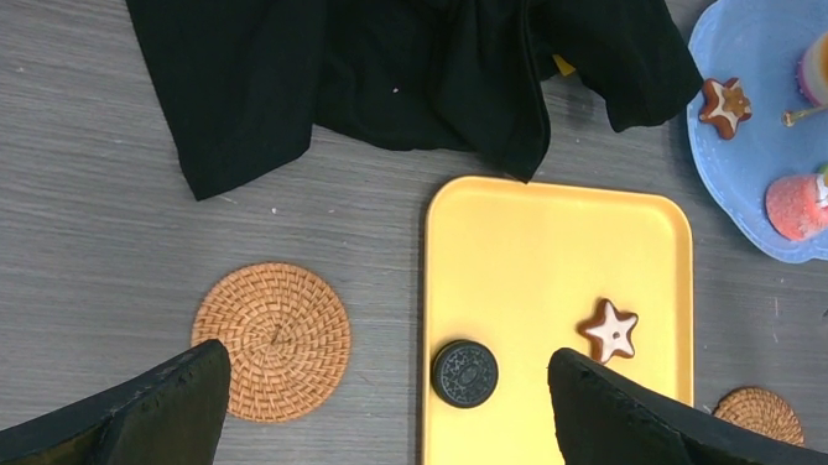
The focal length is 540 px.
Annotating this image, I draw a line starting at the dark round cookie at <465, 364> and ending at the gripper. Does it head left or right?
Left.
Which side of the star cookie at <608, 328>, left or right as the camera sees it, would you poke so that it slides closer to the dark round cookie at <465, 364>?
Right.
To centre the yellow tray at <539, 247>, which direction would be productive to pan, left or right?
Right.
